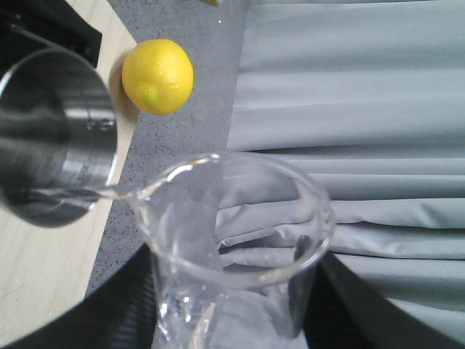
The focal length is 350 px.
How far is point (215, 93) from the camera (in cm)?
63.4
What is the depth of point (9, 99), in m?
0.11
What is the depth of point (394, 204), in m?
0.56
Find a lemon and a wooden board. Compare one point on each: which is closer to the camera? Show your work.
Lemon: at (157, 67), depth ≈ 30.6 cm
Wooden board: at (46, 263), depth ≈ 26.3 cm
Depths: 26.3 < 30.6
Closer to the camera: wooden board
